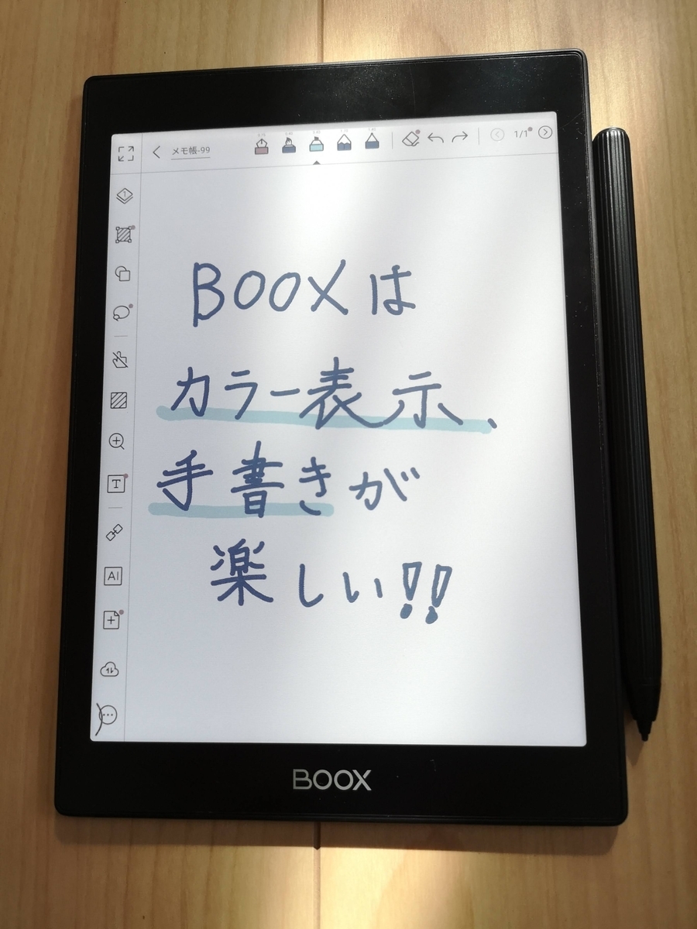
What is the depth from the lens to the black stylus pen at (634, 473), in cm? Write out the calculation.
Opposite edges: (607, 128), (646, 741)
True size across the view ≈ 15.2 cm
Size in pixels = √((646 − 607)² + (741 − 128)²) = 614 px
Focal length ≈ 720 px
Depth = focal length × true size ÷ size in pixels = 720 × 15.2 ÷ 614 = 17.8 cm
